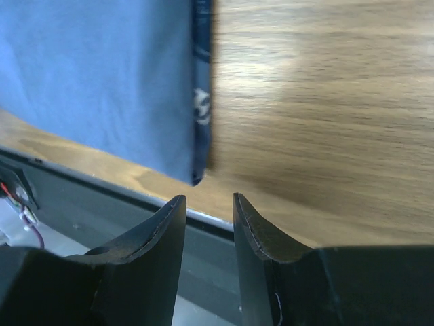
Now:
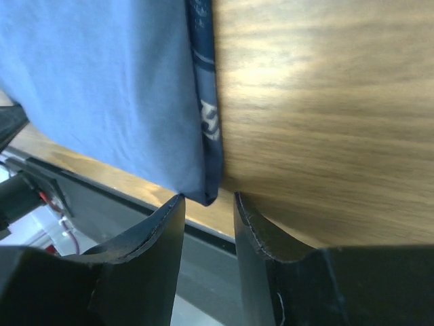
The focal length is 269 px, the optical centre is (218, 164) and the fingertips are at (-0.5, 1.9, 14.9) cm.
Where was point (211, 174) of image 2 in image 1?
[199, 157]
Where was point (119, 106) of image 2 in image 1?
[118, 90]
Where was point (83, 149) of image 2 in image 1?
[69, 132]
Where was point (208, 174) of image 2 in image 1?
[196, 156]
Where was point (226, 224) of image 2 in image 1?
[208, 205]
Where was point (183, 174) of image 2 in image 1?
[174, 155]
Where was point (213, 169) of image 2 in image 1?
[201, 152]
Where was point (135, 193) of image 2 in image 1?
[116, 179]
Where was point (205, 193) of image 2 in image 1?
[193, 174]
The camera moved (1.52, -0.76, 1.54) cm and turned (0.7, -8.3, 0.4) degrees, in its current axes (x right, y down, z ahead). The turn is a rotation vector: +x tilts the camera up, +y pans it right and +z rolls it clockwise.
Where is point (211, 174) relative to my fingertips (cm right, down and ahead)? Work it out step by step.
Same point in image 1: (199, 157)
Lens distortion: small
Corrected for the turn = (199, 157) rotated by (-0.7, 8.3, -0.4) degrees = (238, 160)
Disparity in x = 238 - 211 = 27 px
Pixels from centre = 238 - 218 = 20 px
Depth = (focal length * move right - pixels from centre * move ahead) / disparity = (269 * 1.52 - 20 * 1.54) / 27 = (408.88 - 30.8) / 27 = 378.08 / 27 = 14.0 cm
Right of the camera = (x - centre x) * depth / focal length = (211 - 218) * 14.0 / 269 = -0.4 cm
Down from the camera = (y - centre y) * depth / focal length = (174 - 164) * 14.0 / 269 = 0.5 cm
Offset = (right, down, depth) - fingertips = (-0.4, 0.5, 14.0) - (-0.5, 1.9, 14.9) = (0.1, -1.4, -0.9) cm
Would closing now pinch that exact spot? maybe
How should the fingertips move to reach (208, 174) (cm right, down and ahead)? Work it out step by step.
Same point in image 1: (196, 156)
Lens distortion: small
Corrected for the turn = (196, 156) rotated by (-0.7, 8.3, -0.4) degrees = (235, 159)
Disparity in x = 235 - 208 = 27 px
Pixels from centre = 235 - 218 = 17 px
Depth = (focal length * move right - pixels from centre * move ahead) / disparity = (269 * 1.52 - 17 * 1.54) / 27 = (408.88 - 26.18) / 27 = 382.7 / 27 = 14.2 cm
Right of the camera = (x - centre x) * depth / focal length = (208 - 218) * 14.2 / 269 = -0.5 cm
Down from the camera = (y - centre y) * depth / focal length = (174 - 164) * 14.2 / 269 = 0.5 cm
Offset = (right, down, depth) - fingertips = (-0.5, 0.5, 14.2) - (-0.5, 1.9, 14.9) = (0.0, -1.4, -0.7) cm
Would closing now pinch that exact spot? maybe
